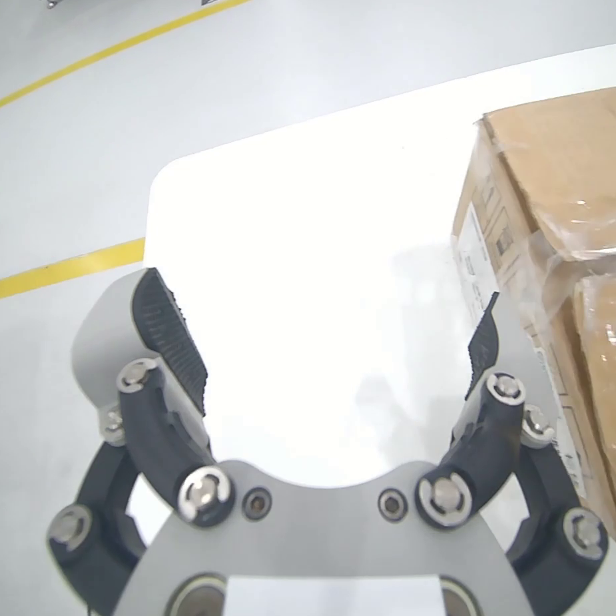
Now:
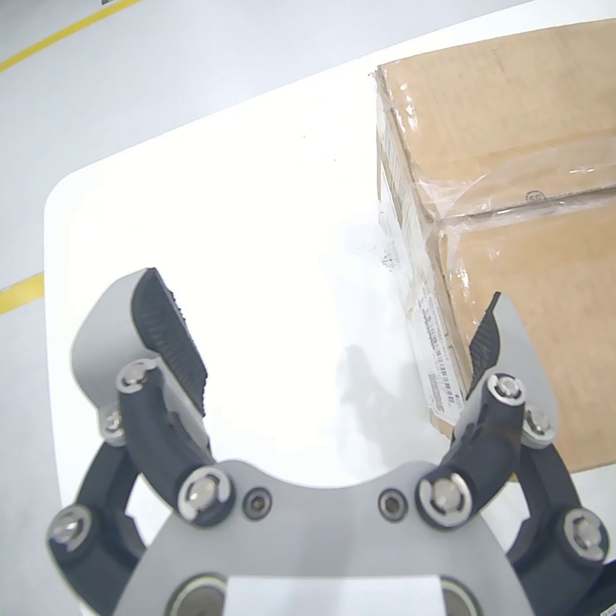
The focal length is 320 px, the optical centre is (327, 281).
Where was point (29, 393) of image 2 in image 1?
hidden
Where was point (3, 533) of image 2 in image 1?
[43, 478]
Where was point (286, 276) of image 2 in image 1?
[371, 281]
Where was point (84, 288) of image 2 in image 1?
[178, 265]
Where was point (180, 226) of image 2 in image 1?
[272, 220]
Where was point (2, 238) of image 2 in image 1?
[87, 209]
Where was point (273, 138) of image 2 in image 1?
[370, 148]
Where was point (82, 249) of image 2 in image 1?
[180, 229]
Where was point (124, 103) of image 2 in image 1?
[212, 99]
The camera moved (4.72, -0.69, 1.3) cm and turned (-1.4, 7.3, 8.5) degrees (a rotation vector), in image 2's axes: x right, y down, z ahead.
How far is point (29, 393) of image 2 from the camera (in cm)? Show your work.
Match in image 1: hidden, so can't triangulate
Depth by eye ~ 101.7 cm
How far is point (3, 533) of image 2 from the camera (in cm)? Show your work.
Match in image 1: (43, 478)
Lens distortion: too large to triangulate
Depth by eye ~ 87.2 cm
